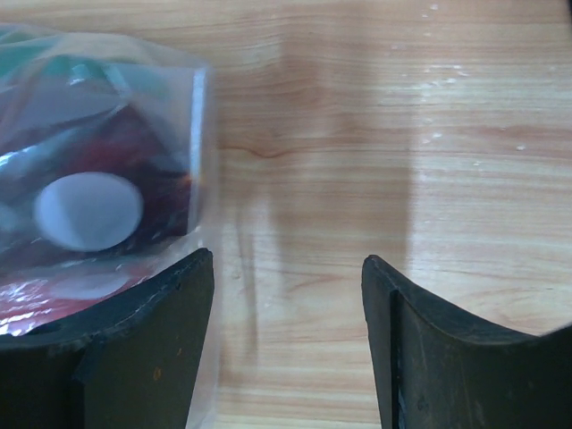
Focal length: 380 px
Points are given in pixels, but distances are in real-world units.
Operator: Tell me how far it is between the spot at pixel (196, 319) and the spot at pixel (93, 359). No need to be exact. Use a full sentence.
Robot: Measured in 3D, the distance from the spot at pixel (196, 319) to the spot at pixel (93, 359) is 6 cm.
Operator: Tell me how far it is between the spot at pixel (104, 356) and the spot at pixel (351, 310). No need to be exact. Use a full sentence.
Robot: Measured in 3D, the distance from the spot at pixel (104, 356) to the spot at pixel (351, 310) is 14 cm.
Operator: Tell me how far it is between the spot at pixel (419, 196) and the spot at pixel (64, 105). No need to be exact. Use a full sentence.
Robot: Measured in 3D, the distance from the spot at pixel (419, 196) to the spot at pixel (64, 105) is 14 cm.
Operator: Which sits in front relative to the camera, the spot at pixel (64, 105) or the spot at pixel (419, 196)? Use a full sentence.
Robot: Between the spot at pixel (64, 105) and the spot at pixel (419, 196), the one that comes first in depth is the spot at pixel (64, 105).
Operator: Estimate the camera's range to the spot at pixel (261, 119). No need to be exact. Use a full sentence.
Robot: The camera sees the spot at pixel (261, 119) at a depth of 18 cm.
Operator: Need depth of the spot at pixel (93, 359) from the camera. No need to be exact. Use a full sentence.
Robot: From where the picture was taken, the spot at pixel (93, 359) is about 7 cm away.
